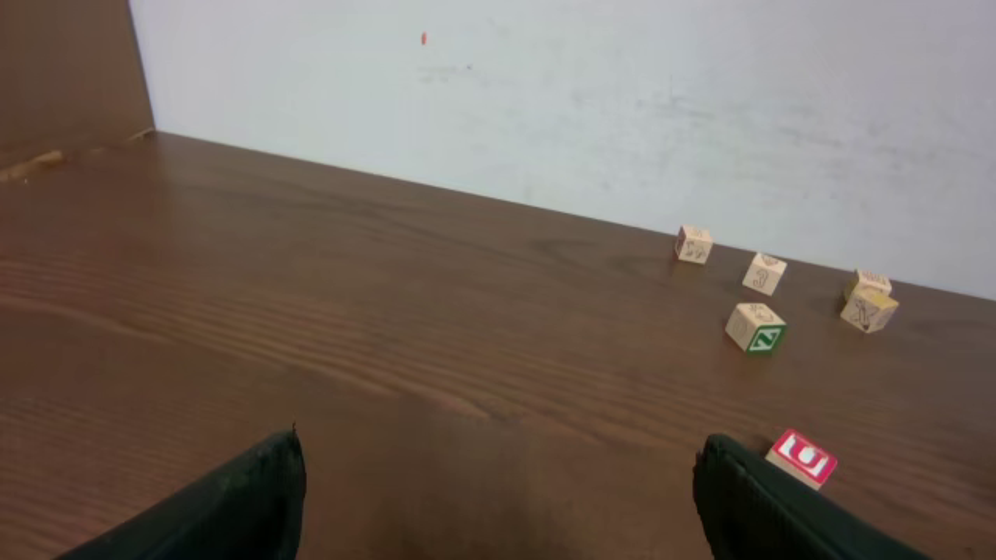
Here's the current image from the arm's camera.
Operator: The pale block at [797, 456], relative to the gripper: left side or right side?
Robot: Right, no doubt.
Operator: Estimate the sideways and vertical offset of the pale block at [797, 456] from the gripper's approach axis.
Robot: Shift 17.2 cm right and 14.8 cm down.
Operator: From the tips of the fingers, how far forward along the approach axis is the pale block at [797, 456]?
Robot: 14.6 cm or so.
